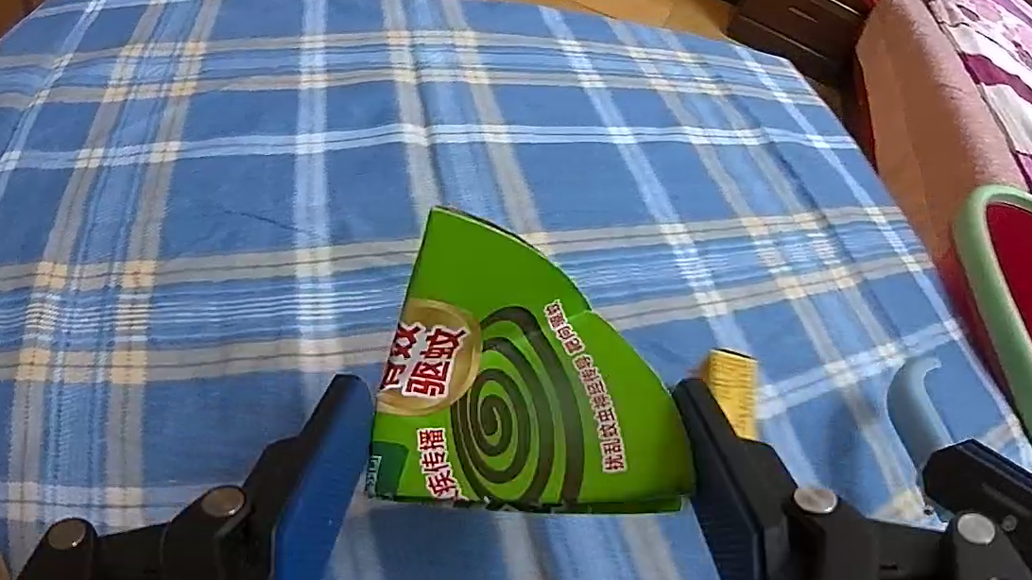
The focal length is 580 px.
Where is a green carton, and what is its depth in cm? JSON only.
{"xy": [509, 398], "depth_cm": 11.4}
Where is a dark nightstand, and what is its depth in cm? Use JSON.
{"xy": [803, 10], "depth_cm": 160.3}
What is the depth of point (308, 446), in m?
0.09
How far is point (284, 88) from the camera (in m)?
0.26
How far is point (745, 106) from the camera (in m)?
0.34
